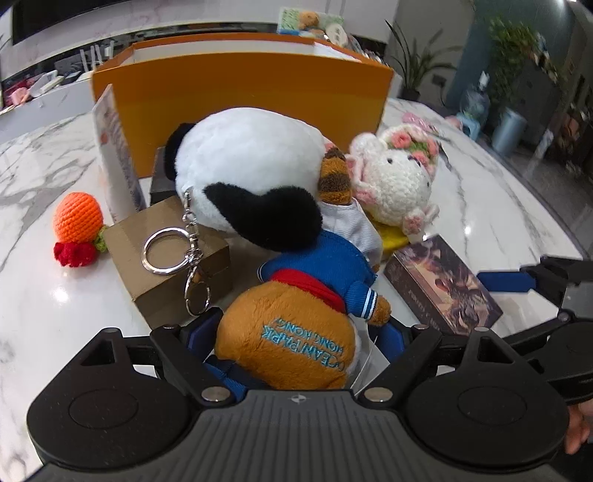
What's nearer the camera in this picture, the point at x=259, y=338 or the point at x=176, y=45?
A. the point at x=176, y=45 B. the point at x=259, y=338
B. the point at x=259, y=338
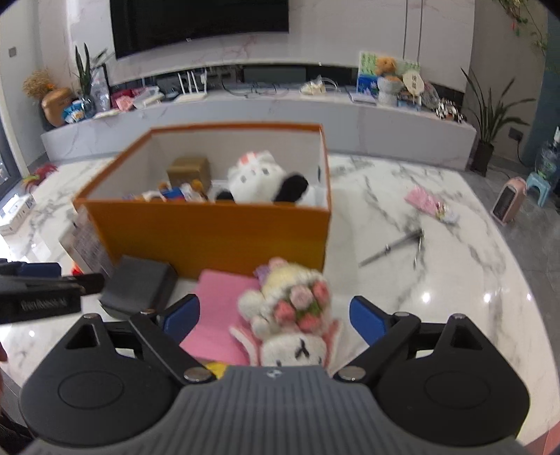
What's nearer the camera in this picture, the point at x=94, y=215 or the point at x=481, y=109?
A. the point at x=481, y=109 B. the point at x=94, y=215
B. the point at x=94, y=215
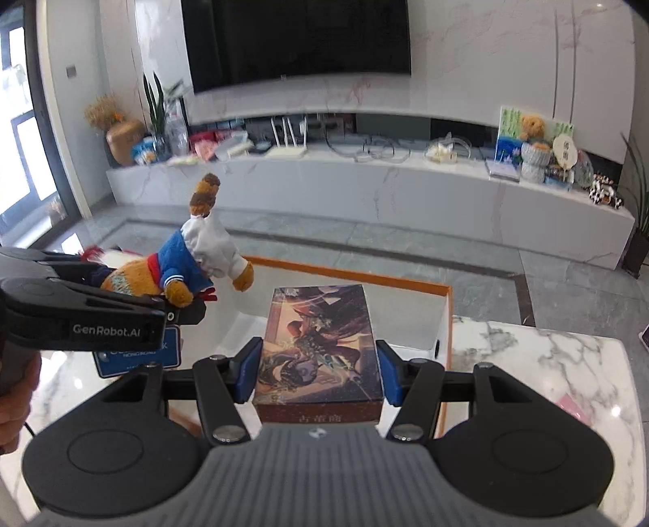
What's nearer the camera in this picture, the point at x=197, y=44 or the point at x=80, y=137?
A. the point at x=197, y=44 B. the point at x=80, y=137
A. the point at x=197, y=44
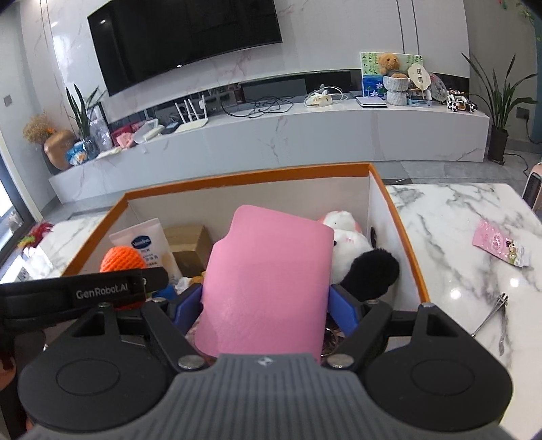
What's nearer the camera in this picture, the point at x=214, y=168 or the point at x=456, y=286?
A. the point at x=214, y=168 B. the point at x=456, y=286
B. the point at x=456, y=286
